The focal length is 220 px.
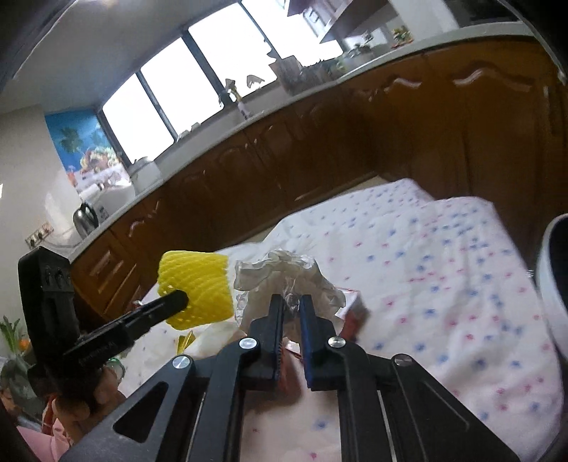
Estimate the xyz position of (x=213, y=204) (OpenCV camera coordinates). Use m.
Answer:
(-0.556, -0.290, 1.533)

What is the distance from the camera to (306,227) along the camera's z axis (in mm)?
539

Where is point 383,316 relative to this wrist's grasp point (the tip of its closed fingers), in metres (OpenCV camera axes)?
(0.097, 0.039, 0.076)

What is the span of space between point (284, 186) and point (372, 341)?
4.657 feet

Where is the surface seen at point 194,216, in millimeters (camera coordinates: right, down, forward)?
(-725, -212, 1563)

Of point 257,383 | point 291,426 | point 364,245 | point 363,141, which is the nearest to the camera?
point 257,383

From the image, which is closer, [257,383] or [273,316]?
[257,383]

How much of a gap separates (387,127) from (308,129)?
559mm

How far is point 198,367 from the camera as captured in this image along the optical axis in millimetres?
66

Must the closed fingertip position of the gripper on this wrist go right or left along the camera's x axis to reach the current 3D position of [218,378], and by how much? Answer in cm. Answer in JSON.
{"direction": "left", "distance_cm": 2.4}

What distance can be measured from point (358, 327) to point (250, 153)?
1403mm

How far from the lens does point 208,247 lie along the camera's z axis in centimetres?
167.4

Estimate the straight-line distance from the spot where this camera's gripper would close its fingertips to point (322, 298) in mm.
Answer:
22

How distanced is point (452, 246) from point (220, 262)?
0.27m

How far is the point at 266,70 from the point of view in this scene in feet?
5.06

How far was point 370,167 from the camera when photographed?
4.836 ft

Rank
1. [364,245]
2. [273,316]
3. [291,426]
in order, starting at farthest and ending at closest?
[364,245], [291,426], [273,316]

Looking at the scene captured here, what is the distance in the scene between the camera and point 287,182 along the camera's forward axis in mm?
1498

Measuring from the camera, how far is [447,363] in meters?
0.13

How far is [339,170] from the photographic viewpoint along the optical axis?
1.48 m

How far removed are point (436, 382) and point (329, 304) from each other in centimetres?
9.1

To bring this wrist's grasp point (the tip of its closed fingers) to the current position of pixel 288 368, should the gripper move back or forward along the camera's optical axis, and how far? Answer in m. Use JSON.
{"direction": "forward", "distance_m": 0.080}

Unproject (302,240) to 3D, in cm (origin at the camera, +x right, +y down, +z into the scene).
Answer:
(2.5, -0.7, 38.9)

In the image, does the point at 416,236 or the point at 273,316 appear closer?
the point at 273,316

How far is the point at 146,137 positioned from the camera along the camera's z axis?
1.81 metres

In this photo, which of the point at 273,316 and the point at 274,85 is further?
the point at 274,85

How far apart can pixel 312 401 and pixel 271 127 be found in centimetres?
146.8
